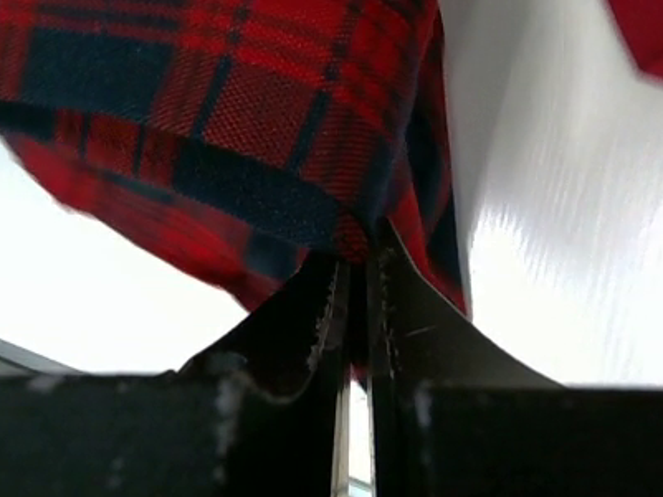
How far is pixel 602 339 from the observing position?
284 millimetres

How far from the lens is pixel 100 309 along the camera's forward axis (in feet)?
1.263

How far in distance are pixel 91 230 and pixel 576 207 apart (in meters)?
0.269

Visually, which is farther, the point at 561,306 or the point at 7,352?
the point at 7,352

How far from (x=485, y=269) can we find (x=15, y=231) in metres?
0.292

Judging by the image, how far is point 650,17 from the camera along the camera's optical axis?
0.800 feet

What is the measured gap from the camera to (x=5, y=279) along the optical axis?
41.3 cm

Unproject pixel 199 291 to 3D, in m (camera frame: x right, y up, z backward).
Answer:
(-0.072, -0.021, -0.353)

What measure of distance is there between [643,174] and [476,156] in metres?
0.073

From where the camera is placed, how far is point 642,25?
24.6cm

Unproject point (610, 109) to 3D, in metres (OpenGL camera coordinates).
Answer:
(0.121, 0.061, -0.268)

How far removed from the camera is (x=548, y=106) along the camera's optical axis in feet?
0.917

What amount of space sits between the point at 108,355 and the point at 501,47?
0.278 metres

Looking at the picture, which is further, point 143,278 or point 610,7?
point 143,278

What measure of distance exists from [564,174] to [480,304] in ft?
0.235

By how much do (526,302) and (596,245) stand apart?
41mm

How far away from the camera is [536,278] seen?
0.292 m

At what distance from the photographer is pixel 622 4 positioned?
0.248 meters

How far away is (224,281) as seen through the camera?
1.112ft

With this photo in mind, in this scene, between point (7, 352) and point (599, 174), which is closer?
point (599, 174)

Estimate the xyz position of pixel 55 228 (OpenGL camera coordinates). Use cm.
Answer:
(-16.7, 1.4, -39.4)
